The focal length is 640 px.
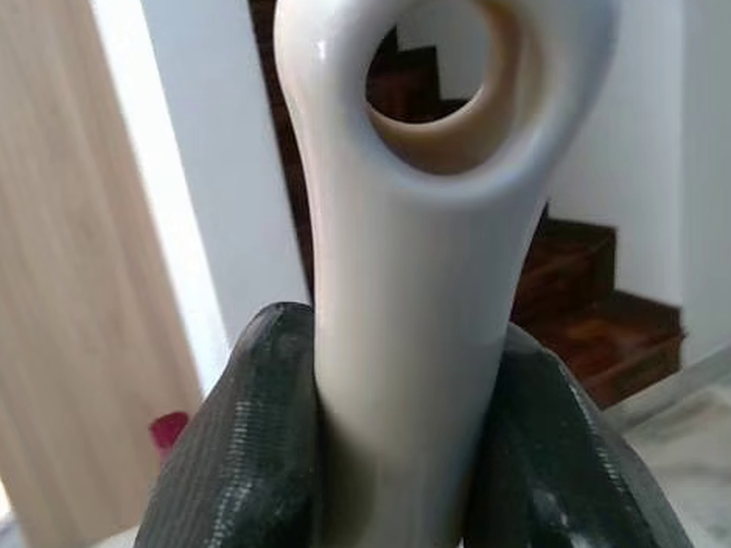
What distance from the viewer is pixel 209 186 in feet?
2.788

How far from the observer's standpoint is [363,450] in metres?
0.068

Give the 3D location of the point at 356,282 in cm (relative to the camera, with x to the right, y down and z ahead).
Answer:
(-0.1, 0.1, 6.1)

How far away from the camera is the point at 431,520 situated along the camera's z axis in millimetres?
75

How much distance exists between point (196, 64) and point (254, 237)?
0.241 m

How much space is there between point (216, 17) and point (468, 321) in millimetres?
869

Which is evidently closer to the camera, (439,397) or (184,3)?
(439,397)

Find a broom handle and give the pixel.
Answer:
(436, 148)

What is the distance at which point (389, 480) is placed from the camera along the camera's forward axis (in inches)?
2.73

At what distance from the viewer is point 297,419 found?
0.064 metres

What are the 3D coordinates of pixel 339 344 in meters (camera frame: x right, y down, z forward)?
(-0.003, 0.007, 0.064)

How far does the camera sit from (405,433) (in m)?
0.066

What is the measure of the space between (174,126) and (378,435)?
830 mm

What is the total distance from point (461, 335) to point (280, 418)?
20 mm

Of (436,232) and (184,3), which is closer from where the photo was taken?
(436,232)

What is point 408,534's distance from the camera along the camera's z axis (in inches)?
2.94

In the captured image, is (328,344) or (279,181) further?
(279,181)

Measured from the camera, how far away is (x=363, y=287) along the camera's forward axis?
0.060m
